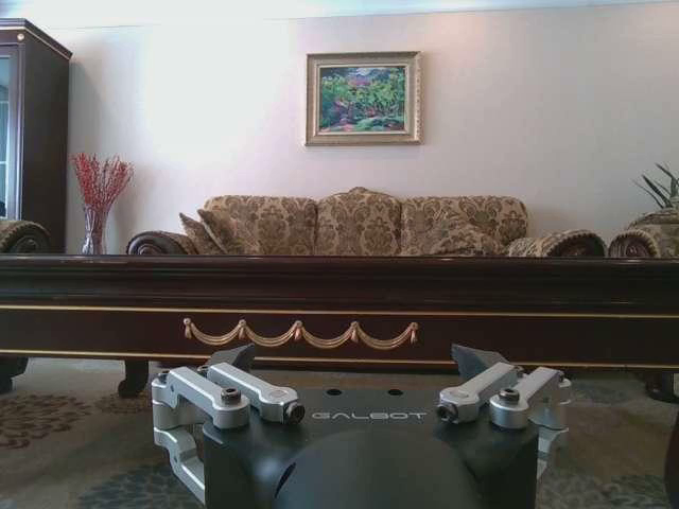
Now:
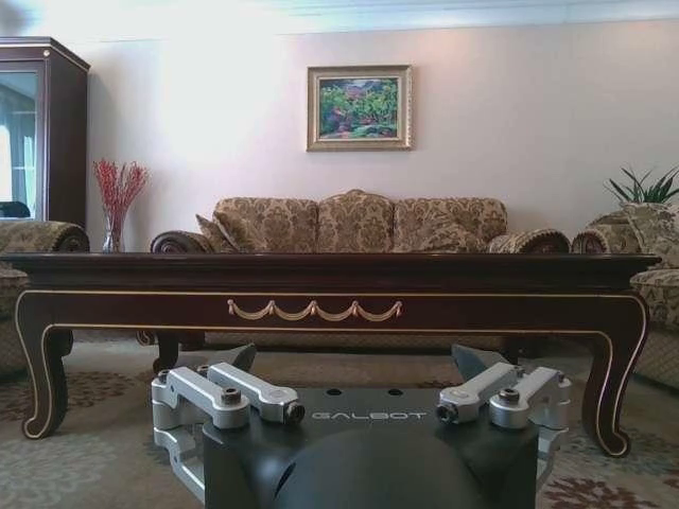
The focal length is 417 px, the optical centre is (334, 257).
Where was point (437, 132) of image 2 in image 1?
[449, 124]
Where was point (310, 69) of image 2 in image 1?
[309, 56]
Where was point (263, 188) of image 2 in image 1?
[257, 186]
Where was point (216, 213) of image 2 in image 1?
[201, 212]
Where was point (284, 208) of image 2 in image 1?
[280, 207]
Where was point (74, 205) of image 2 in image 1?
[52, 205]
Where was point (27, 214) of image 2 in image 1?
[3, 214]
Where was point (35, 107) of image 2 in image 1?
[8, 96]
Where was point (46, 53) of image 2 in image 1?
[20, 37]
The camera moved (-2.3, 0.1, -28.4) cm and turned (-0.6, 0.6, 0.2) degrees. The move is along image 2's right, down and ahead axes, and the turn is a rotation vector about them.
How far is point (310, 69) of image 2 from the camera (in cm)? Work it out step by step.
In image 1: (309, 56)
Lens distortion: small
Corrected for the turn = (309, 56) rotated by (0.6, -0.6, -0.2) degrees = (304, 51)
Parallax in y = 51 - 69 = -18 px
Pixels from centre = 51 - 257 = -206 px
Depth = (focal length * move down - pixels from centre * move ahead) / parallax = (417 * 0.1 - (-206) * (-28.4)) / (-18) = (41.7 - 5850.4) / (-18) = -5808.7 / (-18) = 322.7 cm
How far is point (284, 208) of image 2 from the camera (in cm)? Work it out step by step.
In image 1: (280, 207)
Lens distortion: small
Corrected for the turn = (280, 207) rotated by (0.6, -0.6, -0.2) degrees = (275, 203)
Parallax in x = 275 - 284 = -9 px, too small to triangulate
Depth ≈ 291.2 cm
